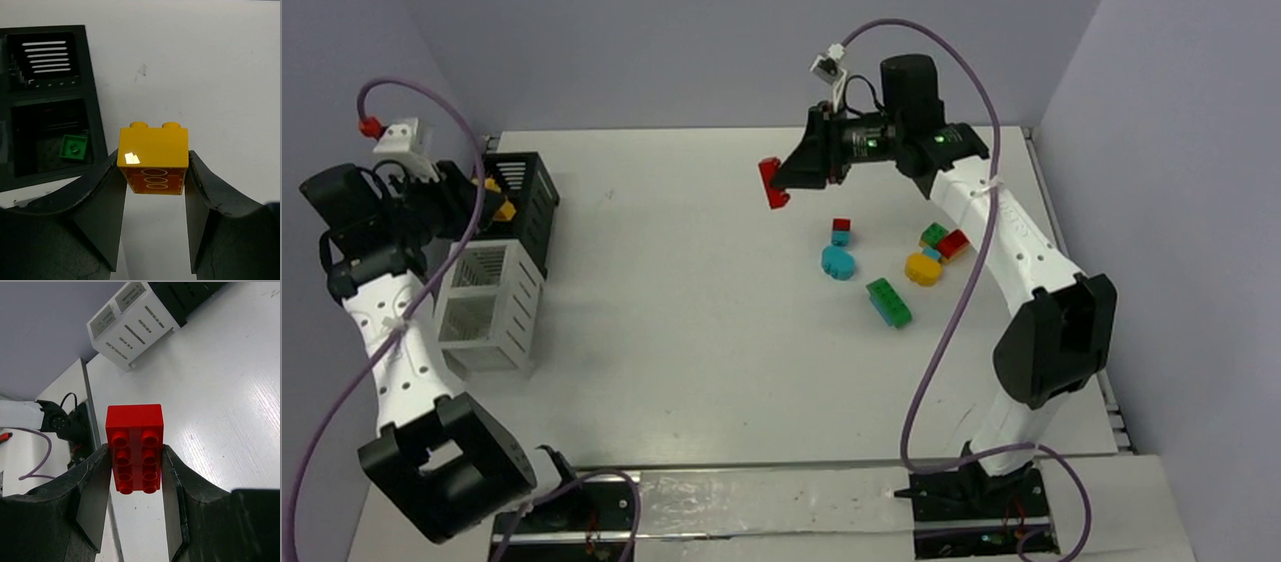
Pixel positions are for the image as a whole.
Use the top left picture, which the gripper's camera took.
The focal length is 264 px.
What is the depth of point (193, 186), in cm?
10.0
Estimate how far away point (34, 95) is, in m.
0.28
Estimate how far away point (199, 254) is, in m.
0.08
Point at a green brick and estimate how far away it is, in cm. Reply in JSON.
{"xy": [73, 148], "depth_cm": 36.5}
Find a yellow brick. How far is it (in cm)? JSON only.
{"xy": [154, 148], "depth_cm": 11.6}
